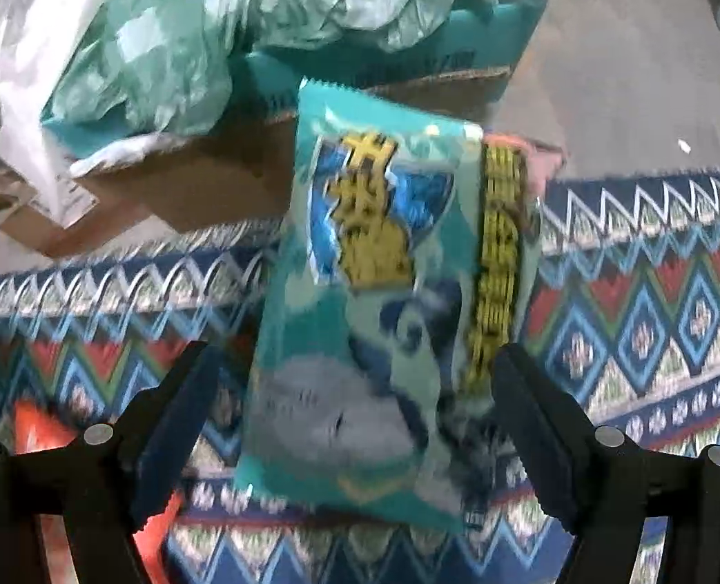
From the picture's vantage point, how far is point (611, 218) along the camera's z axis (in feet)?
0.50

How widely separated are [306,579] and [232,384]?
0.308ft

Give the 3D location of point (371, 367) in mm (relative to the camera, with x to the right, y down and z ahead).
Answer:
(4, 24, 136)

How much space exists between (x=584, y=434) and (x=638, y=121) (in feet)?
2.51

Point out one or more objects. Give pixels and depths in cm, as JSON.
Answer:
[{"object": "orange bag", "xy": [41, 429], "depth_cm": 13.6}, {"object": "teal snack bag", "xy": [373, 318], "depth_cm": 13.5}, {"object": "cardboard box", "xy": [207, 180], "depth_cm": 30.0}]

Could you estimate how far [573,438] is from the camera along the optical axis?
73 mm

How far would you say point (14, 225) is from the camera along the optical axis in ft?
1.46

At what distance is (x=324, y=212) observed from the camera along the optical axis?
137 millimetres

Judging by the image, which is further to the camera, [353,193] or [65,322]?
[65,322]

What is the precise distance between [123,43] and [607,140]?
2.301 feet

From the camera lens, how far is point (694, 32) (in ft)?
2.06

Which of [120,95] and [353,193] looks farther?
[120,95]

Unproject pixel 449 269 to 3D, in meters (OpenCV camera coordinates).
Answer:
(0.027, -0.007, 0.126)

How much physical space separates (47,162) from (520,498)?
34.0cm

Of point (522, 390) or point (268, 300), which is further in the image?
point (268, 300)

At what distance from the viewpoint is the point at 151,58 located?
15.1 centimetres

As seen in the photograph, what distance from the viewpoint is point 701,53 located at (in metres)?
0.62

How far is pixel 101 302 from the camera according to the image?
6.29 inches
